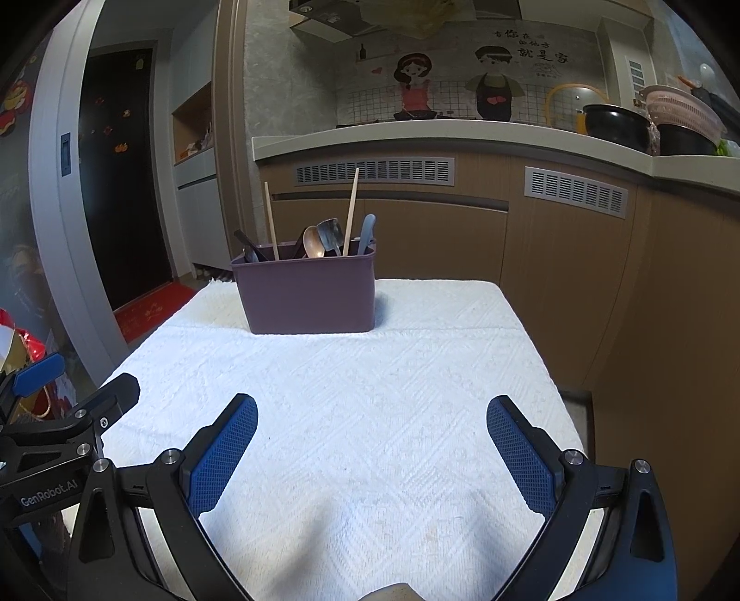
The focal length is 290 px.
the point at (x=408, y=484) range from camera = 19.0 centimeters
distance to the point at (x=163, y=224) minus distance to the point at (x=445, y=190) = 106.7 centimeters
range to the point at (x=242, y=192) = 98.5 centimeters
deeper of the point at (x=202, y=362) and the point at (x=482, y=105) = the point at (x=482, y=105)
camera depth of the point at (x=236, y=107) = 80.4 centimeters
